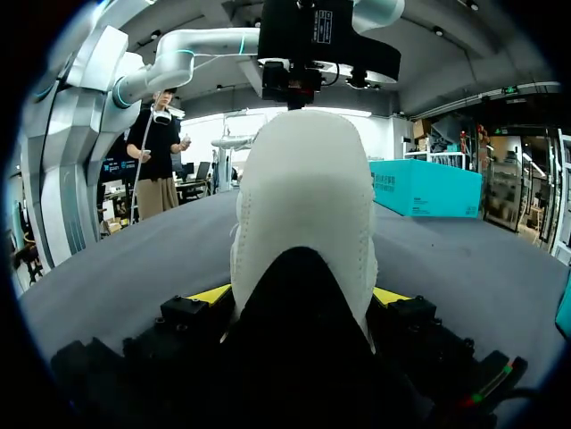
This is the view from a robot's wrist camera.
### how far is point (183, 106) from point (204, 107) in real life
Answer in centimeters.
Looks like 82.2 cm.

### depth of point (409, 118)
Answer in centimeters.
About 419.4 cm from the camera.

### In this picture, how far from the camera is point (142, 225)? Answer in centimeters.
The camera is 31.7 cm from point (142, 225).

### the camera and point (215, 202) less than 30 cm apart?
no

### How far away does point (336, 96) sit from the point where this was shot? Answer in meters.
About 4.251 m from the camera.

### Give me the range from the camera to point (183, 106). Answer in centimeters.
Roughly 417.9 cm from the viewpoint.

